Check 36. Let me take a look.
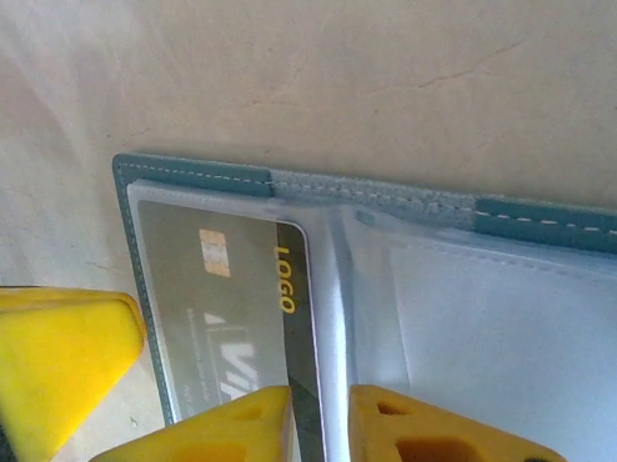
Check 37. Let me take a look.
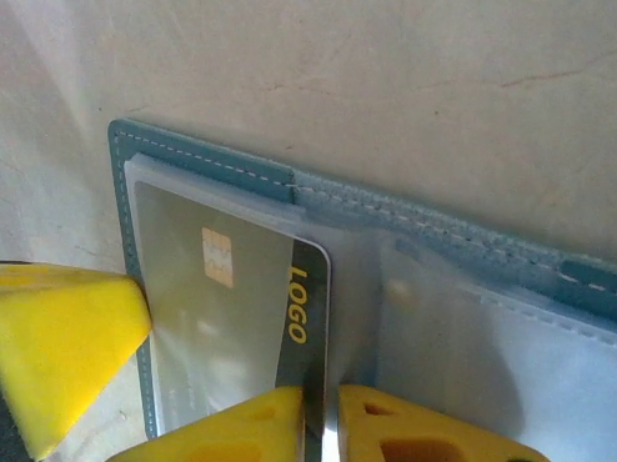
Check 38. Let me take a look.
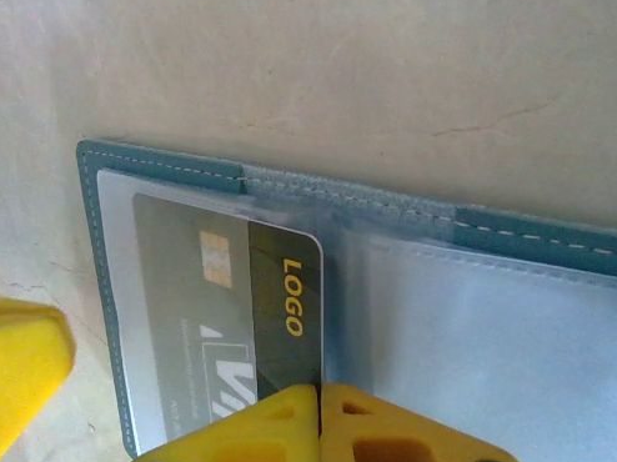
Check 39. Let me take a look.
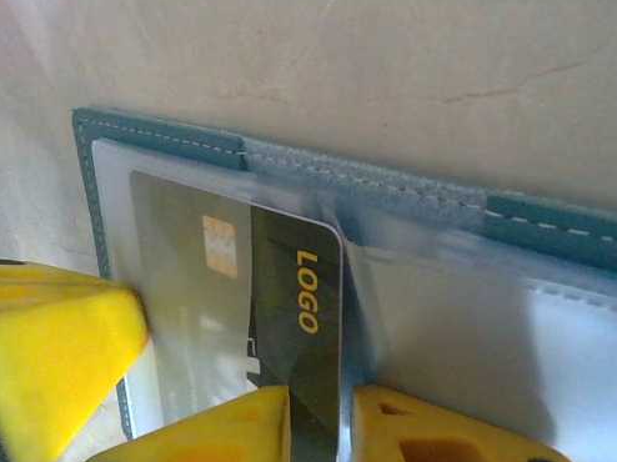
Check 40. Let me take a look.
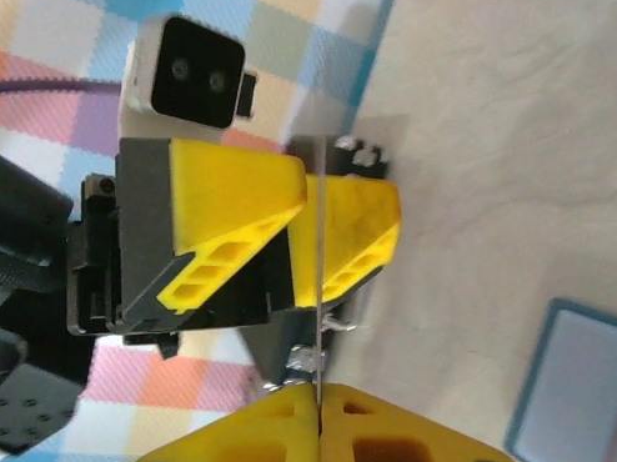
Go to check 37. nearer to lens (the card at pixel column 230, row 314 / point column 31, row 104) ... card at pixel column 230, row 314
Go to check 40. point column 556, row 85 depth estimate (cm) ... 35.6
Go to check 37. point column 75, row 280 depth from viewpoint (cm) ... 11.4
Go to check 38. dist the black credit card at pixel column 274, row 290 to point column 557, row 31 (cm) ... 6.3
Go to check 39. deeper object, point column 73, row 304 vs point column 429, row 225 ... point column 73, row 304
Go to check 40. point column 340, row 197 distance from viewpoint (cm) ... 18.4
